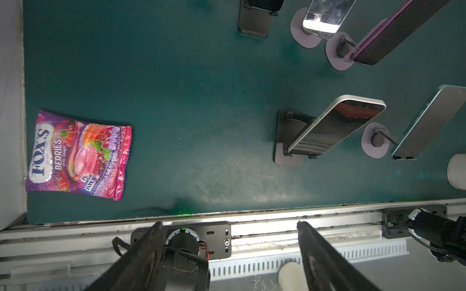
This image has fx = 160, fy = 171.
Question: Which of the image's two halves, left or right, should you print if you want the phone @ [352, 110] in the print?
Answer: Right

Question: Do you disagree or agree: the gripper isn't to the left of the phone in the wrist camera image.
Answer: Disagree

